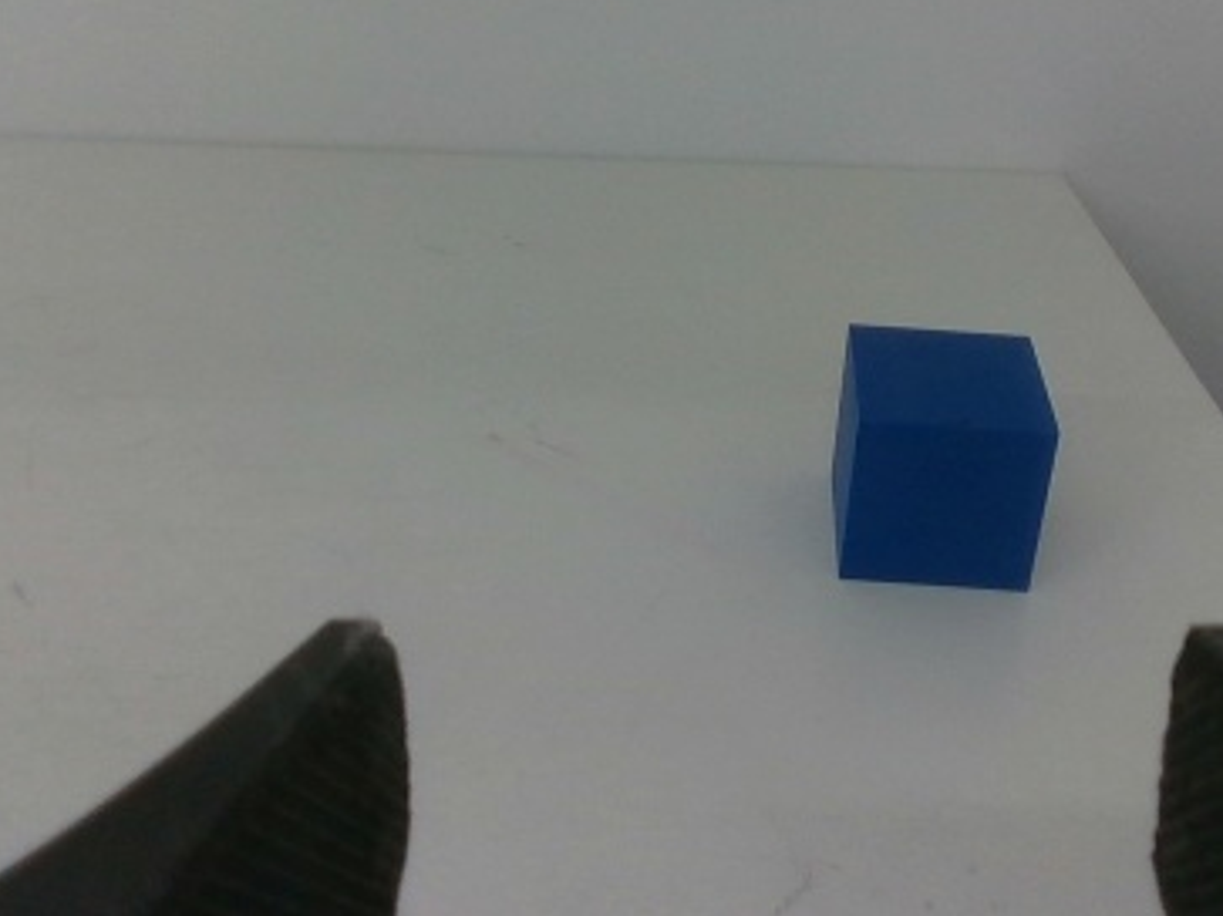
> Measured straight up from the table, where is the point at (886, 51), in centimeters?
5.1 cm
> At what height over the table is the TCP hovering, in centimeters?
15.7 cm
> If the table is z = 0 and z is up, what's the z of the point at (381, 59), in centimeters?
3.9 cm
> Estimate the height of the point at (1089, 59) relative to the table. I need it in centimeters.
5.0 cm
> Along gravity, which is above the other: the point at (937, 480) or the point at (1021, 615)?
the point at (937, 480)
